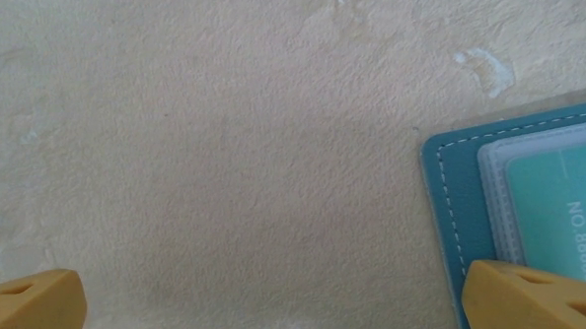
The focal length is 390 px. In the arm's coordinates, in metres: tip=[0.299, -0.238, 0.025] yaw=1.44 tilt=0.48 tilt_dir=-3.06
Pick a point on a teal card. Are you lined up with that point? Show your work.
Teal card: pixel (548, 182)
Going straight down, the gripper lands at: (273, 269)
Gap right in the image ≈ 0.064 m
Gap up in the image ≈ 0.026 m
Image right, in the arm's axes = (cos(yaw), sin(yaw)) = (cos(1.44), sin(1.44)) = (0.130, 0.991)
Image up, in the arm's axes = (-sin(yaw), cos(yaw)) = (-0.991, 0.130)
Move = gap right × image right + gap up × image up = 0.064 × (0.130, 0.991) + 0.026 × (-0.991, 0.130) = (-0.017, 0.067) m
Target = tip + move = (0.299, -0.238) + (-0.017, 0.067) = (0.282, -0.171) m
Length of the move = √((-0.017)² + 0.067²) = 0.069 m
Lined up (within 0.02 m)? 0.069 ≥ 0.02, so no
